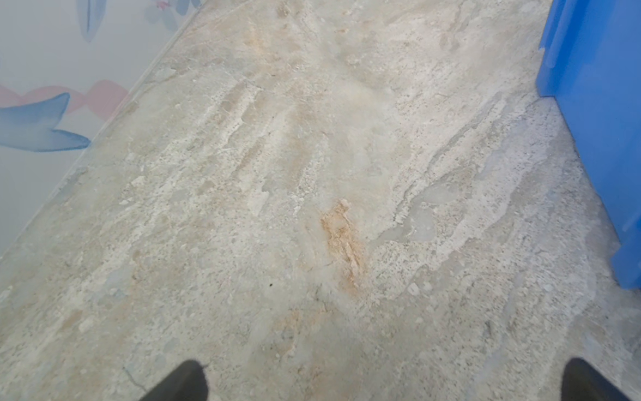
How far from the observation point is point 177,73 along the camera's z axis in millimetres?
332

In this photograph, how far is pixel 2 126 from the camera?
0.31 meters

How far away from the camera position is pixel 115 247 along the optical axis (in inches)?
9.70

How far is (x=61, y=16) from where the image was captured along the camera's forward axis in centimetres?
33.8

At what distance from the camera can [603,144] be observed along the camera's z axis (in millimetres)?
184

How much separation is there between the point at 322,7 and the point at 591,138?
266 mm

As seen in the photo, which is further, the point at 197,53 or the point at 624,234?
the point at 197,53

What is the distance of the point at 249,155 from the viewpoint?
264mm

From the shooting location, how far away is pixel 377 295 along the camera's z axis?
19.5 centimetres

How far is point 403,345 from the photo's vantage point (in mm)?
179

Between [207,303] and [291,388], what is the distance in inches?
2.49

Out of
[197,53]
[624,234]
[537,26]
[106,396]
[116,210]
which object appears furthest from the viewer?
[197,53]

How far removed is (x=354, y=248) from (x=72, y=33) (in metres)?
0.32

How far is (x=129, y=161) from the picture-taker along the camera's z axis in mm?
285

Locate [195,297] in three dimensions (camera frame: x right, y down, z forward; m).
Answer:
(-0.064, 0.047, 0.217)

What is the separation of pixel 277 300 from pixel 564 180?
181 mm

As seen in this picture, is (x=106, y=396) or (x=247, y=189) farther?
(x=247, y=189)

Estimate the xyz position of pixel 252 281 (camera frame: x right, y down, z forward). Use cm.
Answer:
(-3.5, 4.0, 21.4)

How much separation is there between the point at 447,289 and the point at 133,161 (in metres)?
0.23

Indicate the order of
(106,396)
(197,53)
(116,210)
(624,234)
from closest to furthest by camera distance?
1. (624,234)
2. (106,396)
3. (116,210)
4. (197,53)

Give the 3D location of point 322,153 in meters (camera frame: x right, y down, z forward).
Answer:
(0.003, -0.030, 0.253)

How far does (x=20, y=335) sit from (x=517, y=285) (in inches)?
10.26

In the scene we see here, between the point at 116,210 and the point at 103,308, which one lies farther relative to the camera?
the point at 116,210
